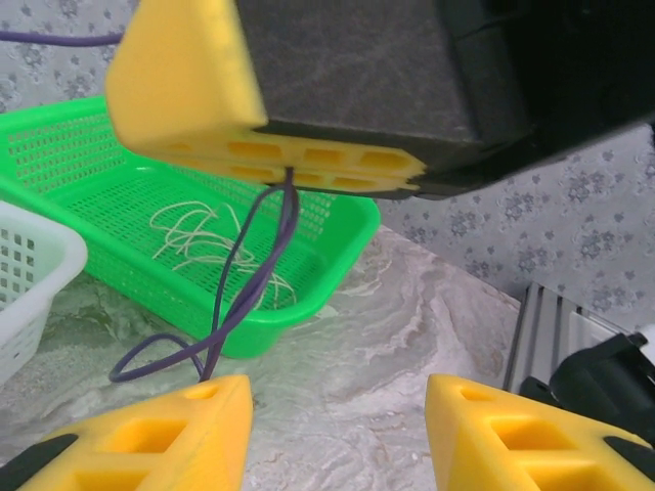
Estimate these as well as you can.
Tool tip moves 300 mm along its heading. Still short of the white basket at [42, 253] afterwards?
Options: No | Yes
No
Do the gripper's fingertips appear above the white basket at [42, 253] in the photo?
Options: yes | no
no
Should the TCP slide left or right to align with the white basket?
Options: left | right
left
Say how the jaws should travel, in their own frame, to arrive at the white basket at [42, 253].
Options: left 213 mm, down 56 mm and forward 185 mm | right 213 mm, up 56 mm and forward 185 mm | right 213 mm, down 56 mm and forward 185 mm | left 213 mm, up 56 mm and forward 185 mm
left 213 mm, down 56 mm and forward 185 mm
